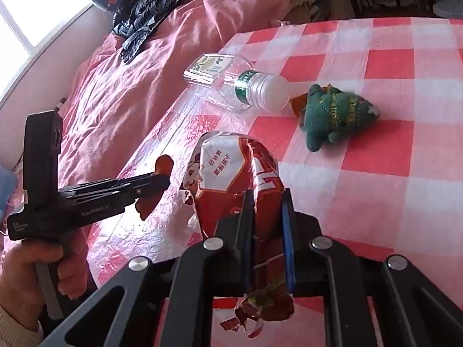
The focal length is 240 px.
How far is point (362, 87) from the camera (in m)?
0.231
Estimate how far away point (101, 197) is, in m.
0.159
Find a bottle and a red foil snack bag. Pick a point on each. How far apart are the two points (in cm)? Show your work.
Bottle: at (227, 80), depth ≈ 26.6 cm
Red foil snack bag: at (229, 164), depth ≈ 13.5 cm
Difference across the image ≈ 8.3 cm
Depth difference = 26.6 - 13.5 = 13.1 cm
Distance = √(difference across the image² + depth difference²) = √(8.3² + 13.1²) = 15.5 cm
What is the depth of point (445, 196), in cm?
13.1
